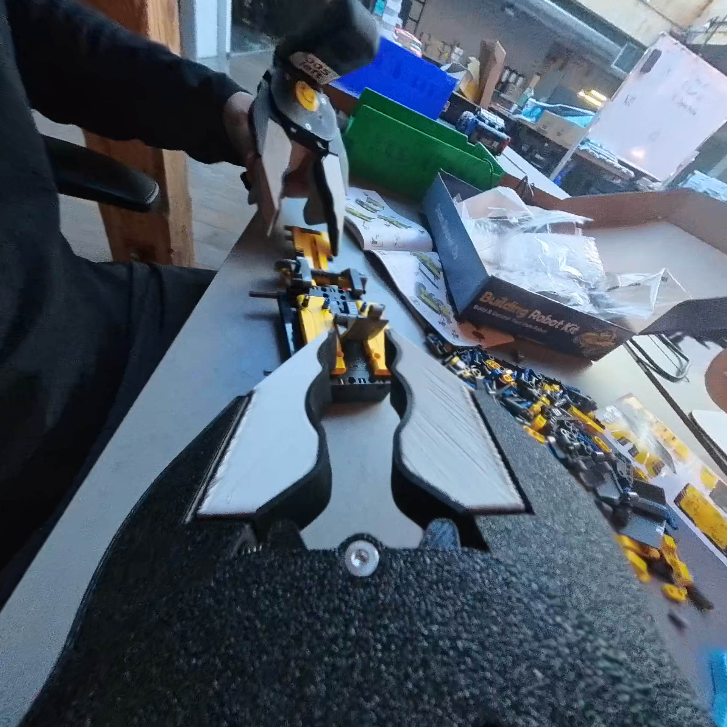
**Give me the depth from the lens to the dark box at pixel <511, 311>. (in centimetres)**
34.4 cm

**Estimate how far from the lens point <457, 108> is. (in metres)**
1.027 m

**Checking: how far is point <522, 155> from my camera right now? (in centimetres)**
344.5 cm

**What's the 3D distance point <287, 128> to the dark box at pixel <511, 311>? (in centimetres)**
29.4 cm

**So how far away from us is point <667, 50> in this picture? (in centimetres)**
200.5 cm

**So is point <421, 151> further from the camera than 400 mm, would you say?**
yes

